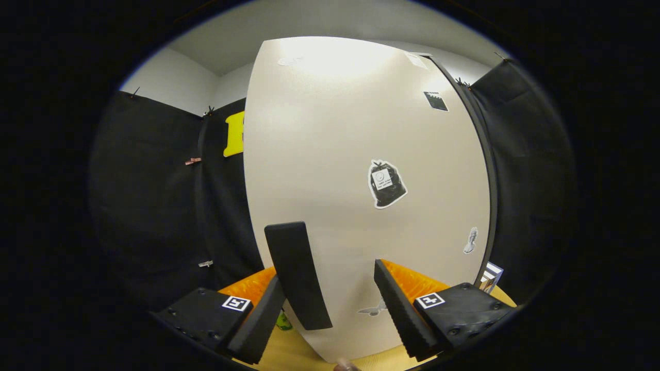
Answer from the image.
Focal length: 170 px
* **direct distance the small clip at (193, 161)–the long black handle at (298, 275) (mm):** 1041
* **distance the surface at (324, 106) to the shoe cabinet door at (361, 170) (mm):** 84
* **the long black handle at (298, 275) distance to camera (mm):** 114
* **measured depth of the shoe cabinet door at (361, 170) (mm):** 151
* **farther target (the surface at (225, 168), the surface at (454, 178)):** surface at (225, 168)
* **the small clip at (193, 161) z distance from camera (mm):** 723
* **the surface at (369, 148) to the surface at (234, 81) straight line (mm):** 1633
